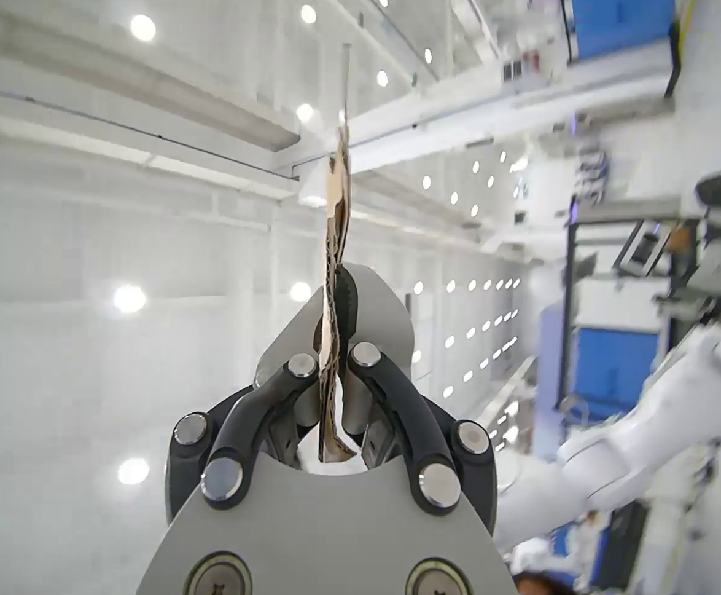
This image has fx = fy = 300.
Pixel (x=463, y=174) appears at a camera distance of 5.45 m.
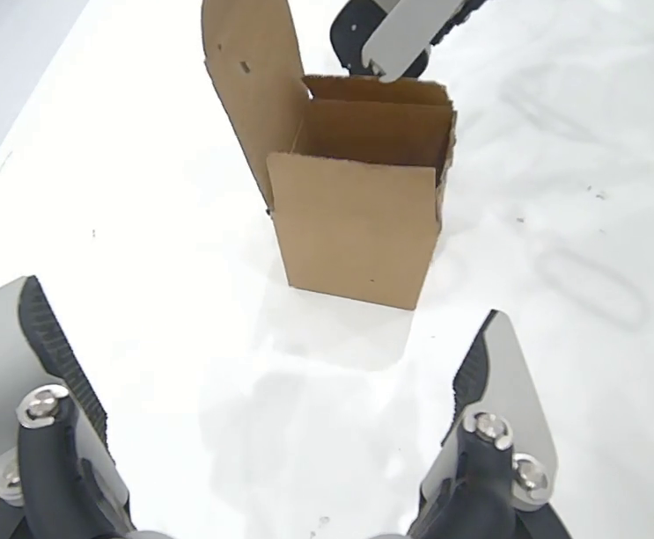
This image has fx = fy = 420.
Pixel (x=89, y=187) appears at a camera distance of 0.33 m.
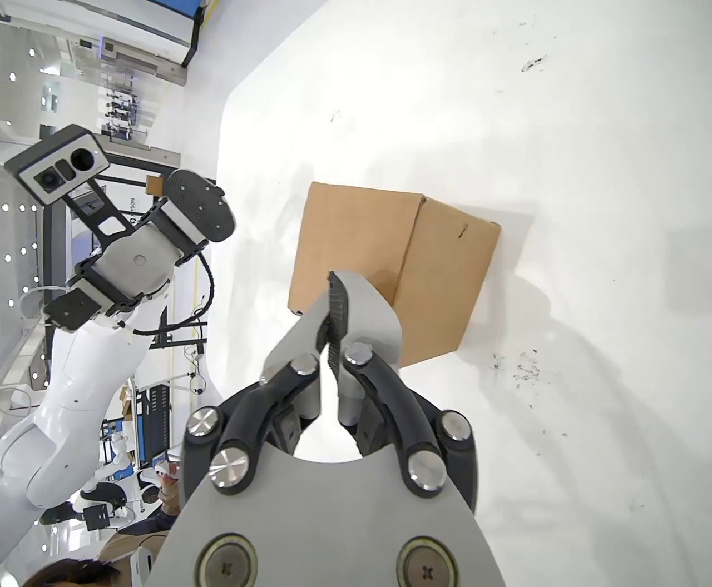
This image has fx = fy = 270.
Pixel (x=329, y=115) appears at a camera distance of 0.27 m.
